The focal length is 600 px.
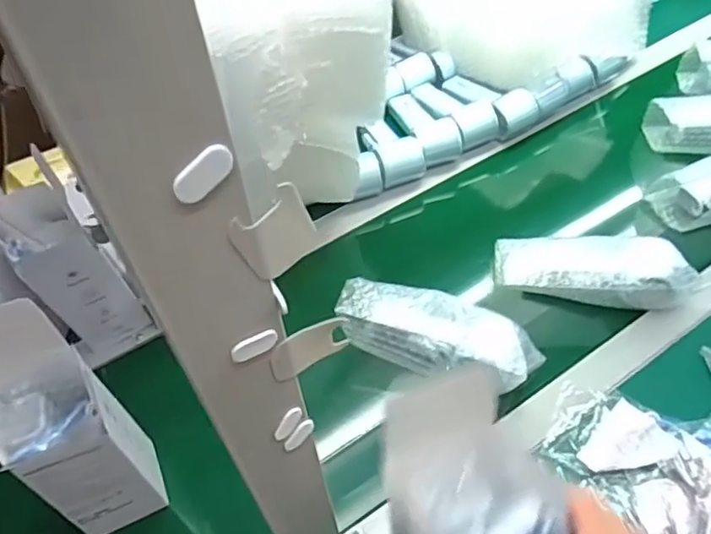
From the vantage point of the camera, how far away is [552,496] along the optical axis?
33.4cm

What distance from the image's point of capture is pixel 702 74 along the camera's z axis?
2.908ft

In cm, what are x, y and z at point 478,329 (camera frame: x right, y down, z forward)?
(12.3, 6.2, 59.8)

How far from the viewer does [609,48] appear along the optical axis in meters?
0.87

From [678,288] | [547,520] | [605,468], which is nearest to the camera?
[547,520]

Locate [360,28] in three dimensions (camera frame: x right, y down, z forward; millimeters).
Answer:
(4, -222, 558)

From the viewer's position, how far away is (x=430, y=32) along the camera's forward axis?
3.026 ft

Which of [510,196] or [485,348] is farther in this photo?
[510,196]

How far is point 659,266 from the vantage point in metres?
0.64

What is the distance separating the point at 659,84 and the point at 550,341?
508 millimetres

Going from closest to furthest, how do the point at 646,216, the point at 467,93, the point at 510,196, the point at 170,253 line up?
the point at 170,253 < the point at 646,216 < the point at 467,93 < the point at 510,196

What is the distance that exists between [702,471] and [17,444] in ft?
1.79

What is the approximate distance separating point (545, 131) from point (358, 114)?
426 millimetres

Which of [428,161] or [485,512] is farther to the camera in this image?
[428,161]

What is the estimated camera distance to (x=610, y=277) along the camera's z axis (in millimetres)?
649

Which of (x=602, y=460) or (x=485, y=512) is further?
(x=602, y=460)

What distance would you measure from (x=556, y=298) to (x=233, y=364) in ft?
1.82

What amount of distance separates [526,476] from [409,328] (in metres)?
0.27

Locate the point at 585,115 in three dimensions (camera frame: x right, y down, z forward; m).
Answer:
(0.360, -0.237, 0.936)

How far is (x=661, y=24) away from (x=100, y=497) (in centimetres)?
120.8

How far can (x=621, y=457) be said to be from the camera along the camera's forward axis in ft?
1.80

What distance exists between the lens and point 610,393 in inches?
23.05

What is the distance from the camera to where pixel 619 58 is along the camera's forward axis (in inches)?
34.50
